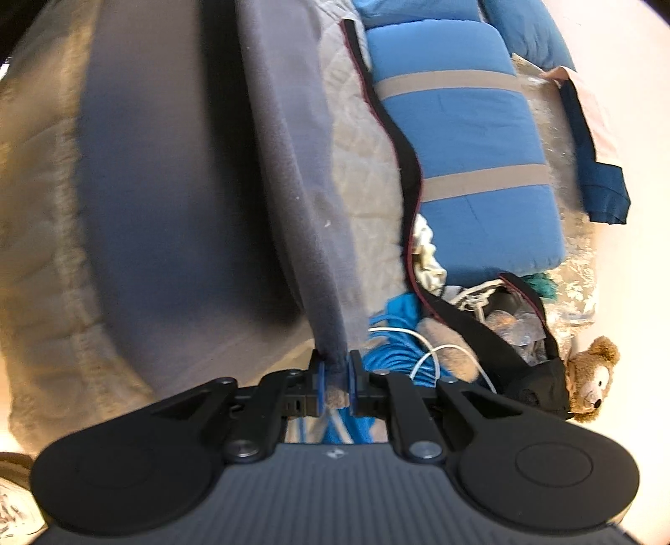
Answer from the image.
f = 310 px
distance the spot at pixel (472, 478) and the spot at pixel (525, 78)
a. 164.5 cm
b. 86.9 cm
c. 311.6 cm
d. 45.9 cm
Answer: b
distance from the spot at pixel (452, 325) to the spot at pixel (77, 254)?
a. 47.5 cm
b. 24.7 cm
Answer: a
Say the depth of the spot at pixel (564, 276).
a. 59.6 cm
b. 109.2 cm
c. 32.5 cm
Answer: a
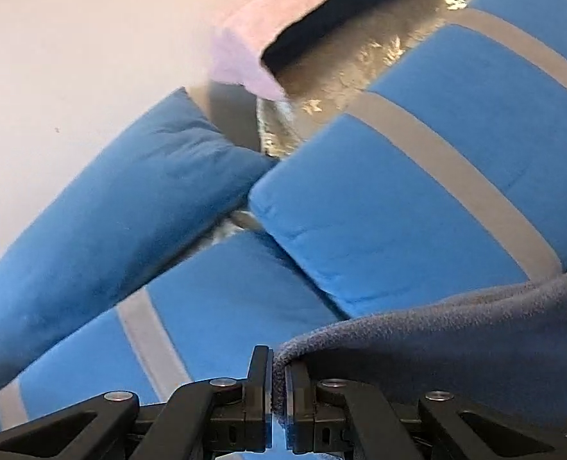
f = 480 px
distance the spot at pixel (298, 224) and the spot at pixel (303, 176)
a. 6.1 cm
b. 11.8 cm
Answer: a
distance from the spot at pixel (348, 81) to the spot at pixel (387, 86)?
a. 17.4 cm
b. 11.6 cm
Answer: b
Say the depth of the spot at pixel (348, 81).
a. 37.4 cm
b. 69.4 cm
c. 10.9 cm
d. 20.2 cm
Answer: b
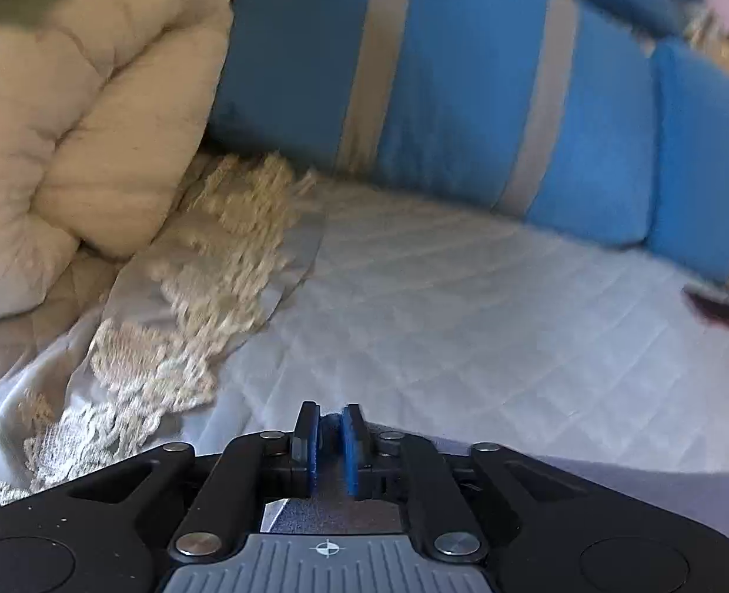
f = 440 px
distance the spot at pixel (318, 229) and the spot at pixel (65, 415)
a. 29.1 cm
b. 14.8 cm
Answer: a
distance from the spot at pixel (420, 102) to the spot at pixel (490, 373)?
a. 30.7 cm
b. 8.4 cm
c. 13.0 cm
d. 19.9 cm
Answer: a
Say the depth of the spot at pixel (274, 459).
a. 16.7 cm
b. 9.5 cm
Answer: b
